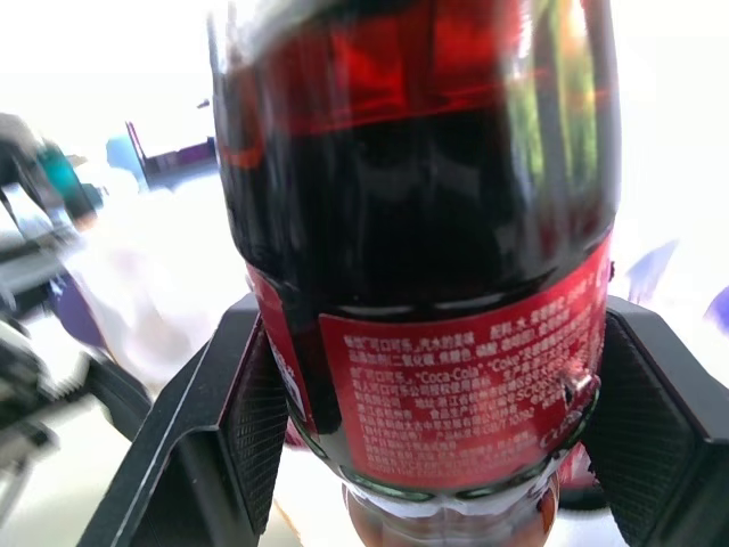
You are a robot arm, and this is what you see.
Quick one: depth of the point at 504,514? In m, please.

Looks like 0.068 metres.

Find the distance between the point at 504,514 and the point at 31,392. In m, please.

Best guess: 0.201 metres.

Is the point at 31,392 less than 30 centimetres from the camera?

Yep

